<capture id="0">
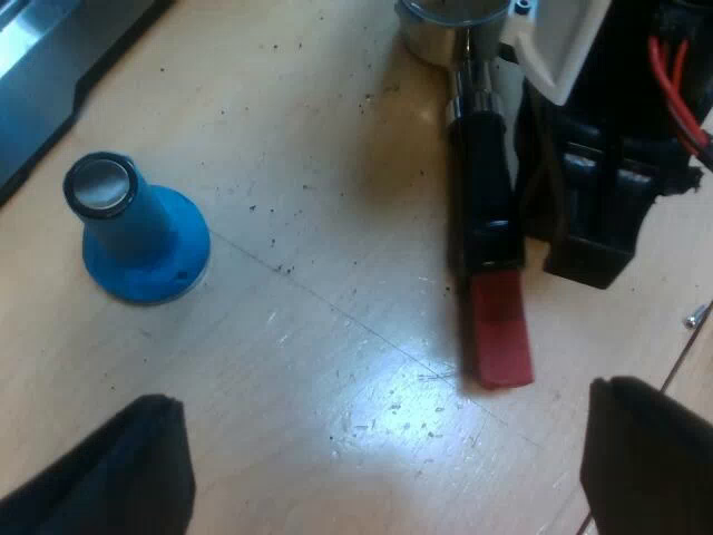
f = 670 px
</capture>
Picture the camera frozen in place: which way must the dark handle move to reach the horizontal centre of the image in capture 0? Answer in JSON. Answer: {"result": "left"}
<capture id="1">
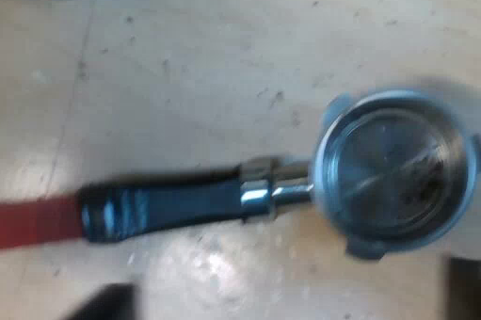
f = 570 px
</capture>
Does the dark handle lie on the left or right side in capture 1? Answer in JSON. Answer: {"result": "left"}
